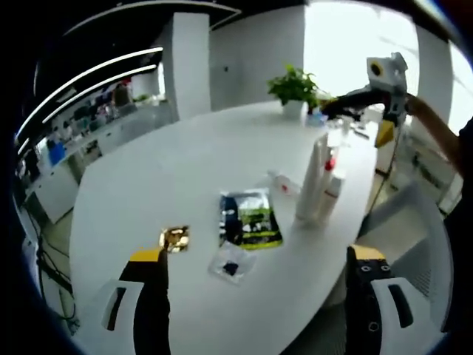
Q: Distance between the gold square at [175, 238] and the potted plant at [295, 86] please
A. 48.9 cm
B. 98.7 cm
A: B
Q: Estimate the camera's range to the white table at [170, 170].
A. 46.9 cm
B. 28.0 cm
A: A
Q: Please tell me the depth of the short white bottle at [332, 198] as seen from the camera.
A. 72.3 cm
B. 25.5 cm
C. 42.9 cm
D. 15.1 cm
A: B
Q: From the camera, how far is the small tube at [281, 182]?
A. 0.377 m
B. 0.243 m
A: A
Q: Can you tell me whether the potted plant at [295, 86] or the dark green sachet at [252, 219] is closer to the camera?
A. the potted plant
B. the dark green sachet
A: B
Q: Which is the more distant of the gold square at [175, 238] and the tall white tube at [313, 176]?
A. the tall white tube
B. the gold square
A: B
